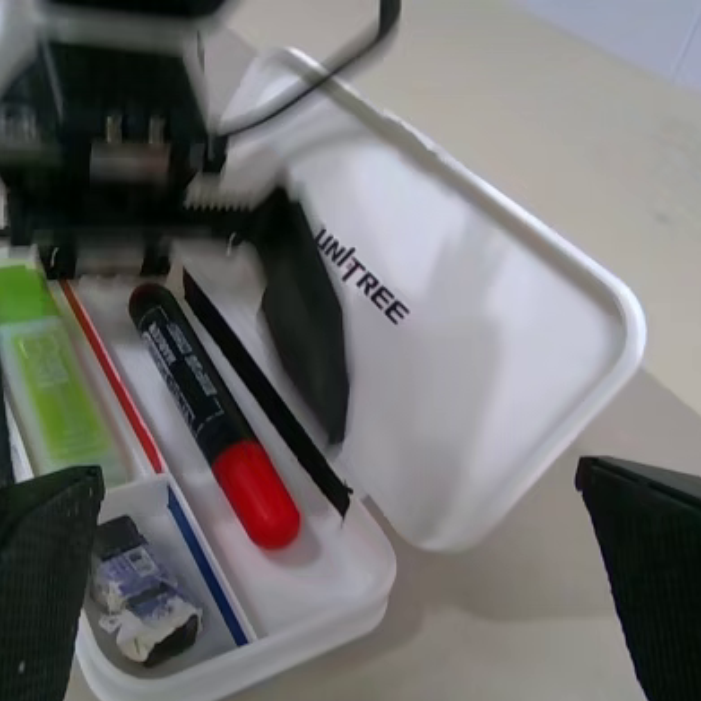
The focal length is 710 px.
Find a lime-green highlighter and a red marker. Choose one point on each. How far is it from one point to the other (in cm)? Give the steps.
Lime-green highlighter: at (65, 429), depth ≈ 20.8 cm
Red marker: at (251, 484), depth ≈ 20.9 cm
Offset across the image ≈ 5.7 cm
Depth offset = 20.9 - 20.8 = 0.1 cm
Total distance = sqrt(offset across the image^2 + depth offset^2) = sqrt(5.7^2 + 0.1^2) = 5.7 cm
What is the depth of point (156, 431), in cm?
23.9
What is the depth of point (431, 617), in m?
0.202
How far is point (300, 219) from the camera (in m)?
0.211
